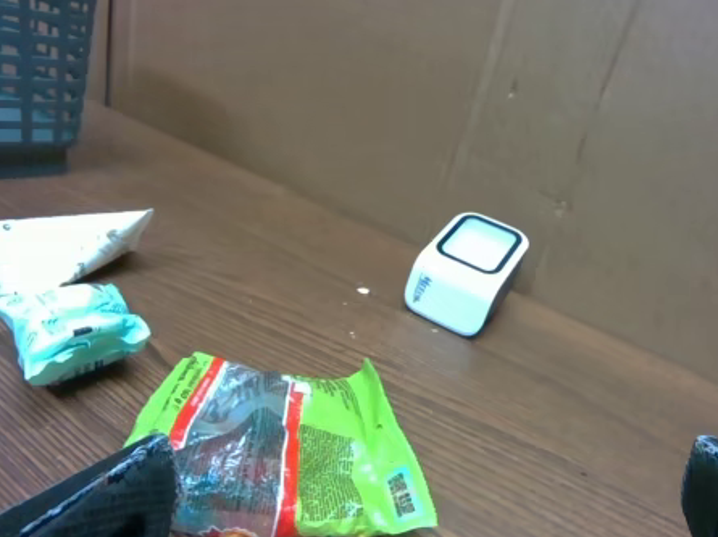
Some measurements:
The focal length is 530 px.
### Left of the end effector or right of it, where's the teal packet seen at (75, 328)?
left

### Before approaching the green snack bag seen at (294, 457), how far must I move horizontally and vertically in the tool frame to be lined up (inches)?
3.0 left and 5.6 down

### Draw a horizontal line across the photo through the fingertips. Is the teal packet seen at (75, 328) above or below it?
above

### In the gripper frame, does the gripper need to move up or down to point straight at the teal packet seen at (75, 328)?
down

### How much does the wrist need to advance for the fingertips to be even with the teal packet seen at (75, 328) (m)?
0.196

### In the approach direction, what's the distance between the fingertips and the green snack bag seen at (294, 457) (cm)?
14.9

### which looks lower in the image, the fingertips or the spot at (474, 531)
the spot at (474, 531)

